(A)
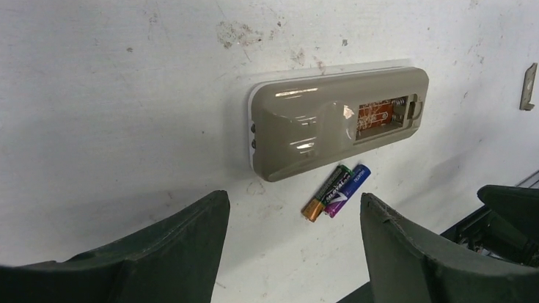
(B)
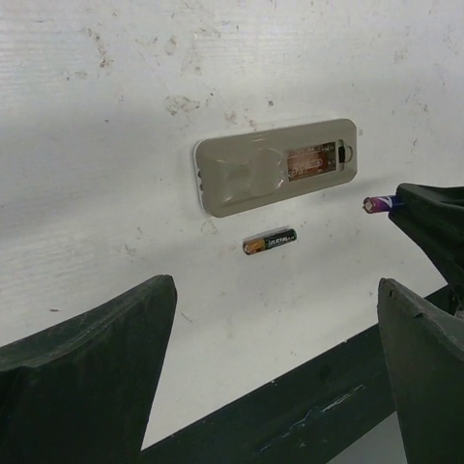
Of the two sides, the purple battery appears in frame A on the right.
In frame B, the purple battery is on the right.
